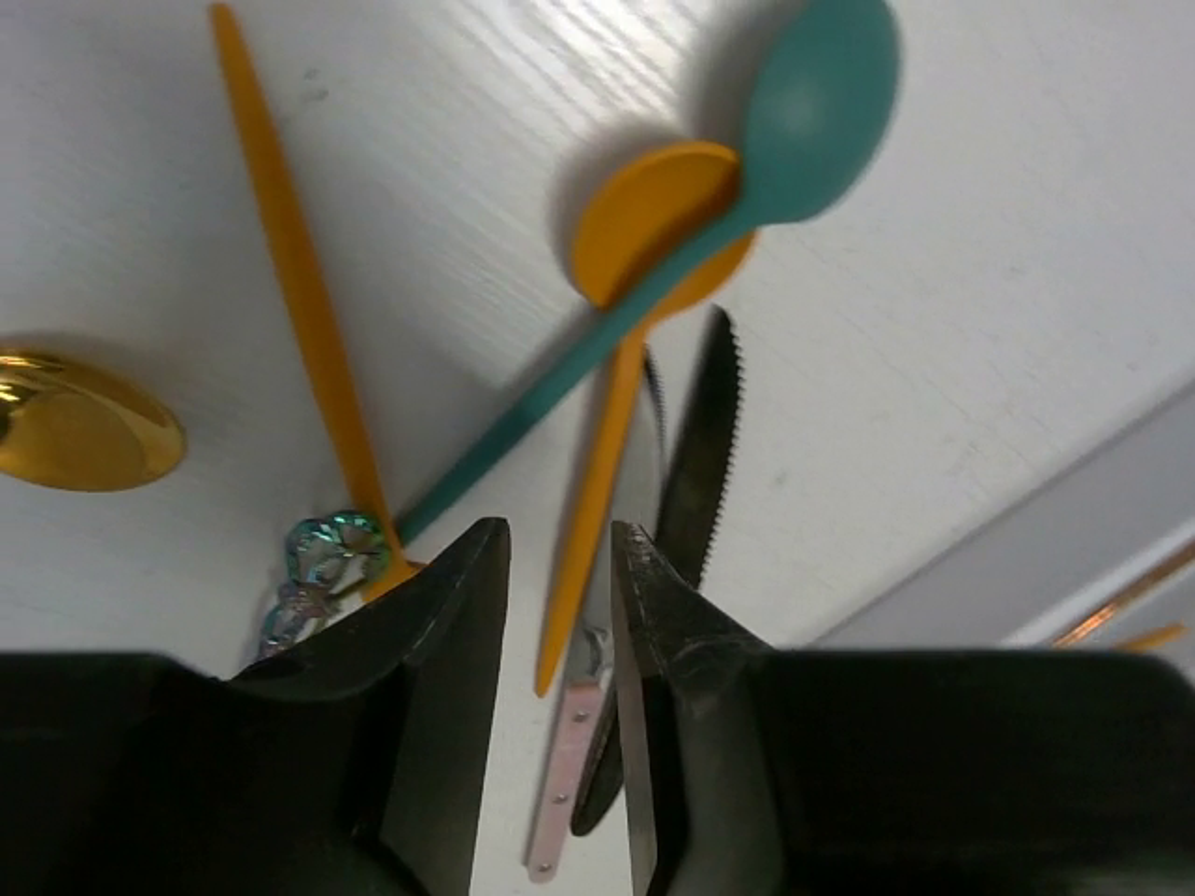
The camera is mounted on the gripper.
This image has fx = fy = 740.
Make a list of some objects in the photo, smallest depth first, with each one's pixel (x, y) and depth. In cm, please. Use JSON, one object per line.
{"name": "teal spoon", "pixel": [822, 99], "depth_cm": 14.0}
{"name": "gold spoon", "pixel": [70, 424], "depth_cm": 14.5}
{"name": "orange plastic utensil", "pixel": [292, 249], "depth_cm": 14.9}
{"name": "orange plastic utensil", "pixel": [652, 204], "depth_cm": 15.0}
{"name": "clear beaded utensil handle", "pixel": [615, 325], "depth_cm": 16.7}
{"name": "clear beaded utensil handle", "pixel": [318, 551], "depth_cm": 18.7}
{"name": "knife with pink handle", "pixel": [635, 499], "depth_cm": 20.6}
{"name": "black serrated knife", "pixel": [691, 501], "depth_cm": 20.9}
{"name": "orange plastic utensil", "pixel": [1154, 639], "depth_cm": 30.1}

